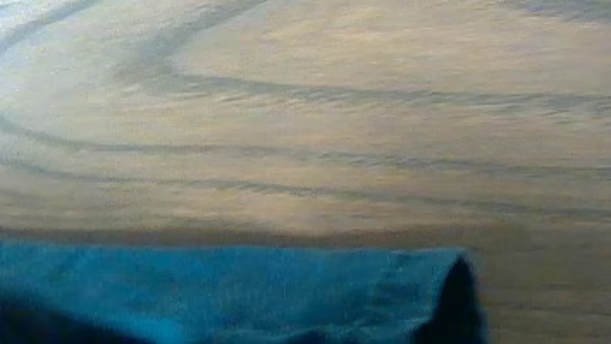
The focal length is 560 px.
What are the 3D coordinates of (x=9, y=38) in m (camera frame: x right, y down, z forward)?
(-0.132, -0.059, 0.256)

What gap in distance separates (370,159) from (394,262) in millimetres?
32

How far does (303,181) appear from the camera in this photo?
6.13 inches

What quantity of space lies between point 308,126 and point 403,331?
0.069 meters

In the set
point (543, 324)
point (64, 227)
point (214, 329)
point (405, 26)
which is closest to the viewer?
point (543, 324)

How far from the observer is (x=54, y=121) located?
21.6 cm

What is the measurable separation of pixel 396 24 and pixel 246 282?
0.280ft

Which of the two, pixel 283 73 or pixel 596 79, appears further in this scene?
pixel 283 73

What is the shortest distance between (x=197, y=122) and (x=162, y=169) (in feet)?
0.061

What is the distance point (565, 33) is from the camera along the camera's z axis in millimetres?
140

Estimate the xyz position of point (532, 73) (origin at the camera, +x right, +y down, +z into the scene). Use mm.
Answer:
(57, -25, 139)

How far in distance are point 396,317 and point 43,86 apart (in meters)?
0.179

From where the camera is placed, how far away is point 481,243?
5.01 inches

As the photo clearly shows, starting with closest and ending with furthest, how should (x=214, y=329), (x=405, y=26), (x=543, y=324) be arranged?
(x=543, y=324) → (x=214, y=329) → (x=405, y=26)

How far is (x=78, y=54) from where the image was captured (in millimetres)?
228

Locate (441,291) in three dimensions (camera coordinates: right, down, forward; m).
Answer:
(0.030, 0.026, 0.121)

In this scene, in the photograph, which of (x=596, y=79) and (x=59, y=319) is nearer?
(x=596, y=79)

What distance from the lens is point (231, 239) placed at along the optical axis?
15.8cm

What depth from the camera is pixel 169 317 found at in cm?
14.6

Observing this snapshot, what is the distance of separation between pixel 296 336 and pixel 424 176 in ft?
0.166

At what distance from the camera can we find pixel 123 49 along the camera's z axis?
0.710 ft

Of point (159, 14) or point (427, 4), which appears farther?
point (159, 14)

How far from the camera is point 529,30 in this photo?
0.476ft
